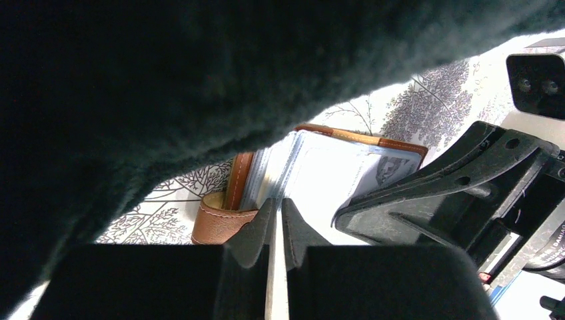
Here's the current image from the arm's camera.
<question>How far is the spot at pixel (x=419, y=132) from where the picture was taken (cm)? Number only.</question>
<answer>22.2</answer>
<question>Compute the depth of the spot at pixel (x=366, y=188) in camera coordinates. (Unit: cm) Number only.</question>
<answer>19.4</answer>
<question>Depth of the spot at pixel (x=489, y=281) from the viewer (cm)? Number only.</question>
<answer>16.9</answer>
